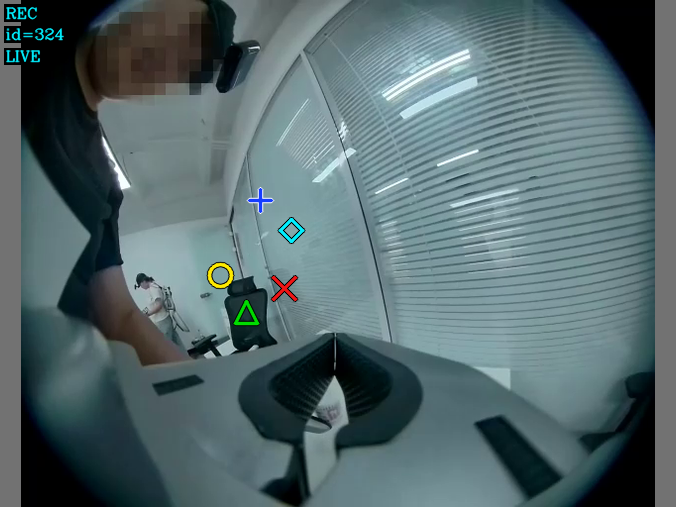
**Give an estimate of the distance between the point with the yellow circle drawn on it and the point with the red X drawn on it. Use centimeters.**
216.3cm.

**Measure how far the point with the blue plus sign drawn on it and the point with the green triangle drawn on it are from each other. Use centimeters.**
102.5cm.

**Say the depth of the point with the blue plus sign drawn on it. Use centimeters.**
108.1cm.

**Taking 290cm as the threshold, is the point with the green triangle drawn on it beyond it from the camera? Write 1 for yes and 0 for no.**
0

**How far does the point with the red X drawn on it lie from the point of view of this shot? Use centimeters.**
107.5cm.

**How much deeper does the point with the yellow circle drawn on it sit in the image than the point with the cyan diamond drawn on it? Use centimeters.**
151.6cm.

